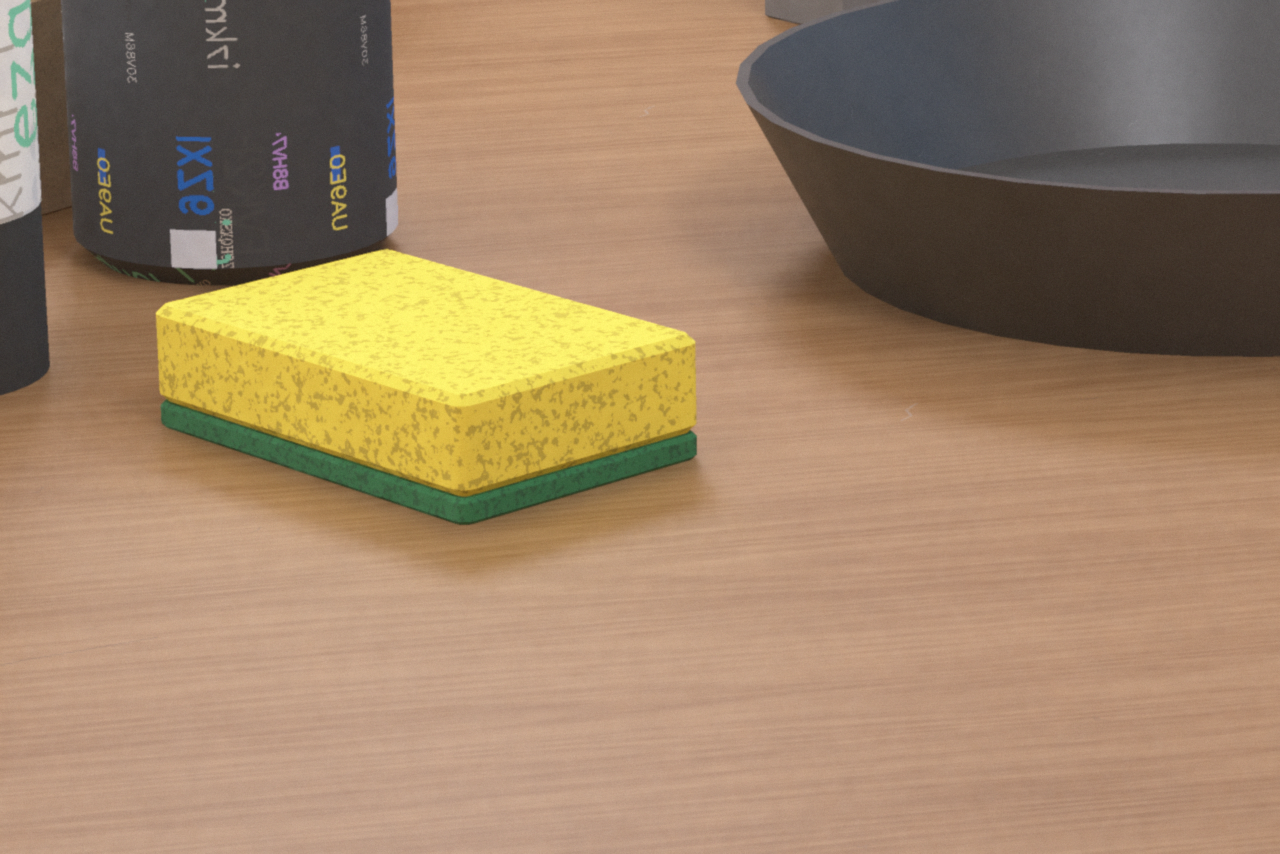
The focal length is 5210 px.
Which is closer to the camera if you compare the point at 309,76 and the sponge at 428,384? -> sponge at 428,384
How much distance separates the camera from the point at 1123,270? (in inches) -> 46.8
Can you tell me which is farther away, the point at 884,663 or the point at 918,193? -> point at 918,193
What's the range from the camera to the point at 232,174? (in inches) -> 49.8
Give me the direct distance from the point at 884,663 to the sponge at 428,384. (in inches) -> 5.4
